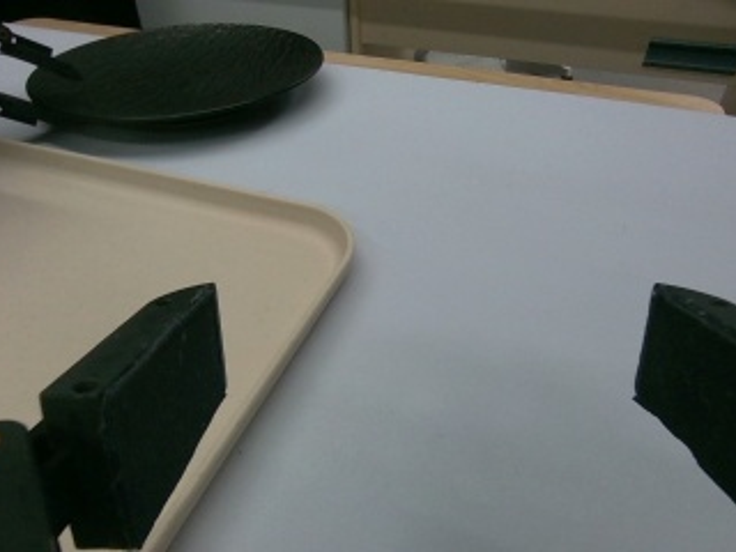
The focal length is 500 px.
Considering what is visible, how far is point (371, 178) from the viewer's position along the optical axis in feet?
0.958

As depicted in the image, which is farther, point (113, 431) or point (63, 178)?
point (63, 178)

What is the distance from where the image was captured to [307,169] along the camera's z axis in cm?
30.0

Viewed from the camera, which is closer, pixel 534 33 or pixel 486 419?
pixel 486 419

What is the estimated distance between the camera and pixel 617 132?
0.337 m

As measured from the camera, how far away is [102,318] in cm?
20.5

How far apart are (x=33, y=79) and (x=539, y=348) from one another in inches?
15.13

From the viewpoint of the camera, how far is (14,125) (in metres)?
0.353

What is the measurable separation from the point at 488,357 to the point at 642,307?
0.077 meters

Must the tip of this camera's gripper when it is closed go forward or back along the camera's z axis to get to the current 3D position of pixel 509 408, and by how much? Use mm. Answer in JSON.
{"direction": "forward", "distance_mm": 60}

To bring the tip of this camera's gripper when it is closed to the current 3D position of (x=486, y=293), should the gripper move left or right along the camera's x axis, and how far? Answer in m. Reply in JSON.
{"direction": "right", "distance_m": 0.039}

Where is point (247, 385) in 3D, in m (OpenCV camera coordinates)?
(-0.043, 0.039, 0.179)

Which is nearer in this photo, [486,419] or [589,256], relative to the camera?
[486,419]

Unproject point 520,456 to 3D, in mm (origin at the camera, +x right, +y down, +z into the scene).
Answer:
(49, 58, 159)

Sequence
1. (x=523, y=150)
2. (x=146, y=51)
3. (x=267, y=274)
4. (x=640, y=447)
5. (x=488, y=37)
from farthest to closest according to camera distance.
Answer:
(x=488, y=37) → (x=146, y=51) → (x=523, y=150) → (x=267, y=274) → (x=640, y=447)

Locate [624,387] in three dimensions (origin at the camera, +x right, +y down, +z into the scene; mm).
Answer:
(93, 41, 178)

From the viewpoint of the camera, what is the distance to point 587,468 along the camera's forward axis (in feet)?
0.509

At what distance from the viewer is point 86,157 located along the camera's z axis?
0.285m

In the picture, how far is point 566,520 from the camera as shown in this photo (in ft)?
0.469

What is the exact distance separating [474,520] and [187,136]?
0.965ft

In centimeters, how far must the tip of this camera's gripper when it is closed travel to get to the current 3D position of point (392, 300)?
10.2

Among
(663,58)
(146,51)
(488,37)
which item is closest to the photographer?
(146,51)

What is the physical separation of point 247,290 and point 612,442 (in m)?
0.151

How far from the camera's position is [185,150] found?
321 millimetres

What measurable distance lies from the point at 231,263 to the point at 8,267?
0.329ft

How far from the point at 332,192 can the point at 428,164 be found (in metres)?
0.065

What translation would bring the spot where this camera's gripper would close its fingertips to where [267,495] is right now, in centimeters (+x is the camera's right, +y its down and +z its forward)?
(-4.3, 6.0, 3.9)
